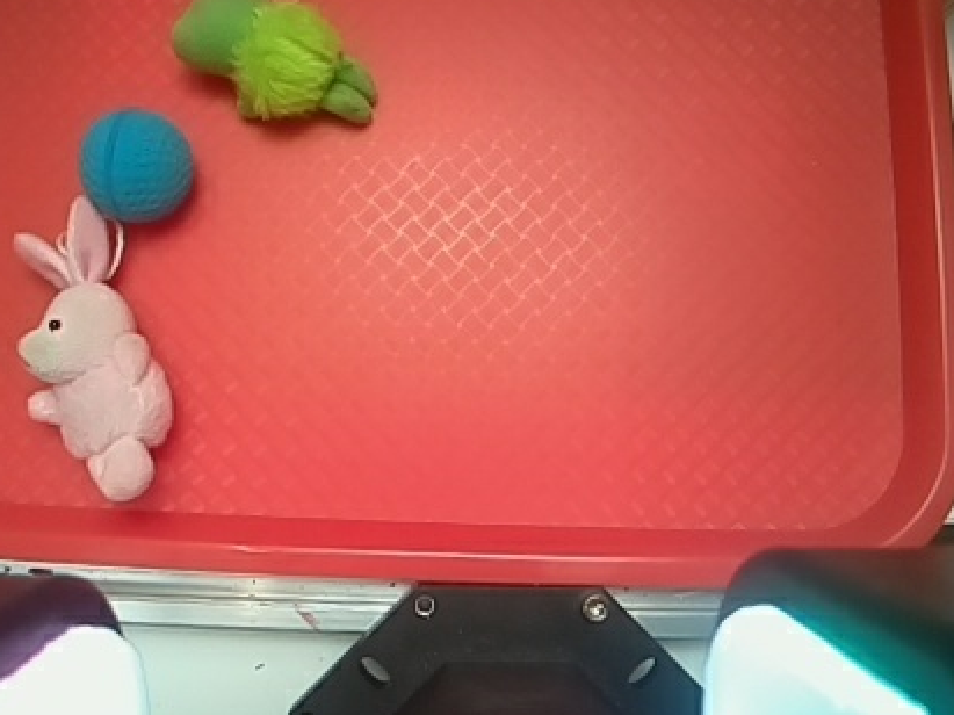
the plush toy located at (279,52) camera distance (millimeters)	297
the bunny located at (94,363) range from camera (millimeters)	286
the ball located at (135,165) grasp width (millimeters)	43
